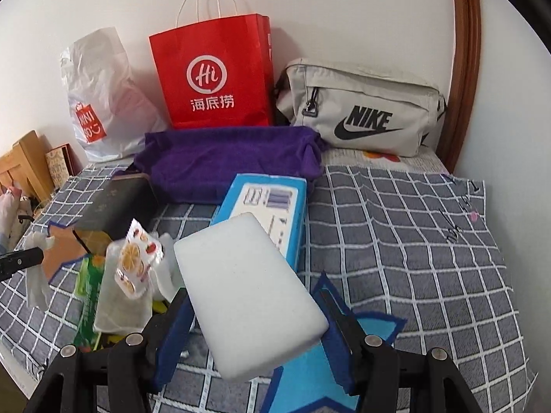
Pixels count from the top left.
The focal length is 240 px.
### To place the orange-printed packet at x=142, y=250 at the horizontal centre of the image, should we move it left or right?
right

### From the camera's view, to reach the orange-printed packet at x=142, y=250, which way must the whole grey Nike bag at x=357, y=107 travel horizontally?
left

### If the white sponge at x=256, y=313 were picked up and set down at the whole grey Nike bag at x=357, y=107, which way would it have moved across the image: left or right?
right

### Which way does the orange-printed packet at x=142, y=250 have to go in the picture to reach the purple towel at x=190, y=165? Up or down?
up

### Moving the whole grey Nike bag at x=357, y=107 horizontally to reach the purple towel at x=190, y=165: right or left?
left

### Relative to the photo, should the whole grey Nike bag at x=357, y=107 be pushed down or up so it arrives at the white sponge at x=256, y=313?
down

